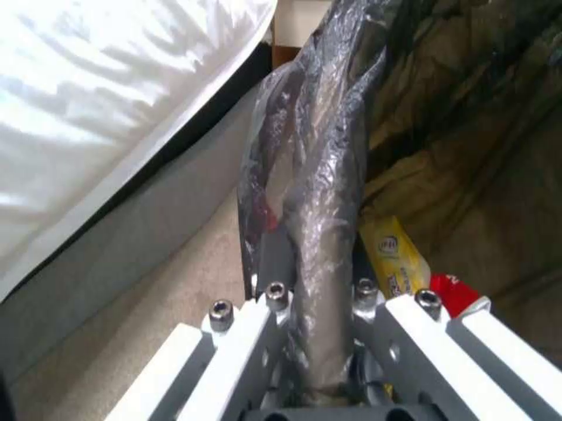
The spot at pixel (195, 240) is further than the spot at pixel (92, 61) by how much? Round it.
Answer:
Roughly 14 inches.
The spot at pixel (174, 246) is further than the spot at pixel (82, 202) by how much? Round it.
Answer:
Roughly 12 inches.
